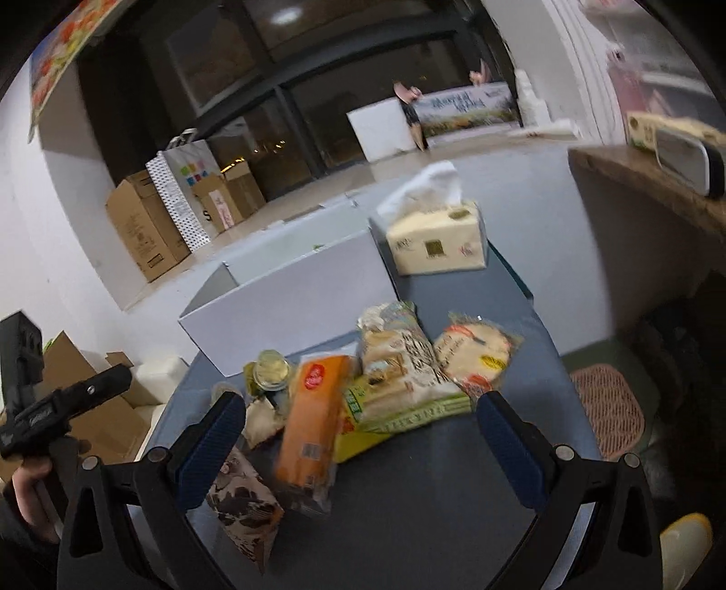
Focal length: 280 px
(1) which one closer to camera, the spot at x=445, y=106 or the spot at x=402, y=387?
Solution: spot at x=402, y=387
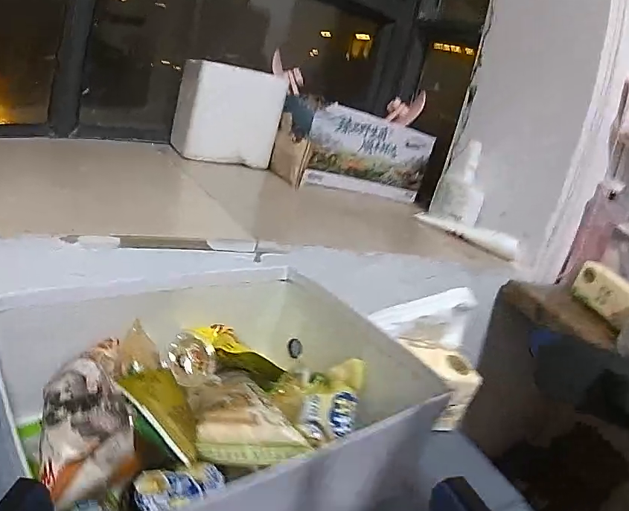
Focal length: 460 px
(2) which one closer to camera, the spot at x=7, y=319 or the spot at x=309, y=302?
Solution: spot at x=7, y=319
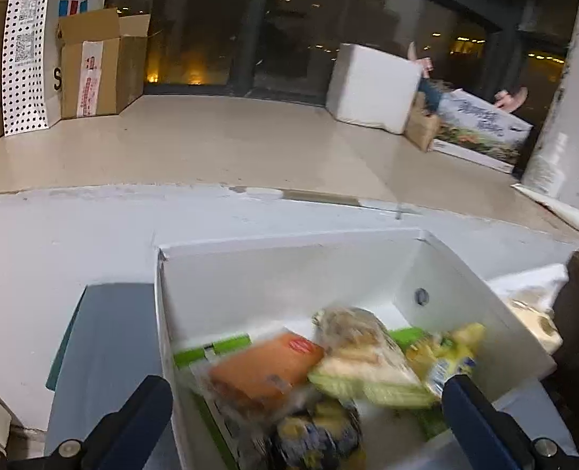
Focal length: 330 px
(3) which one closer to camera, the spot at x=574, y=177 or the spot at x=147, y=218?
Solution: spot at x=147, y=218
